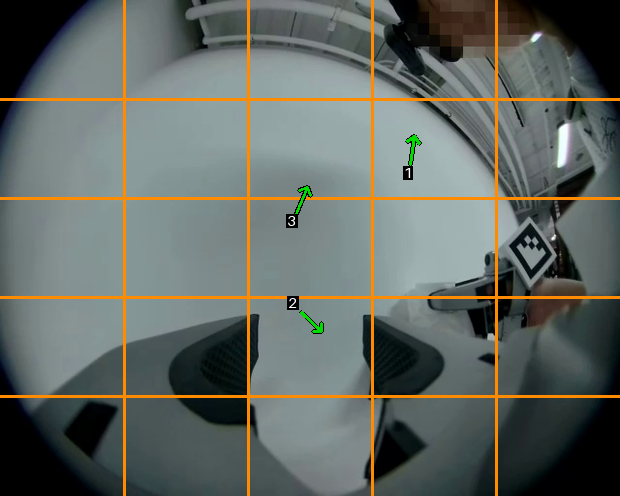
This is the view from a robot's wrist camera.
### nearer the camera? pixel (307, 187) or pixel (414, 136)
Pixel (307, 187).

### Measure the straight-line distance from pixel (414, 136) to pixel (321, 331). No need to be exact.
22 inches.

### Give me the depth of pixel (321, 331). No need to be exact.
6 inches.

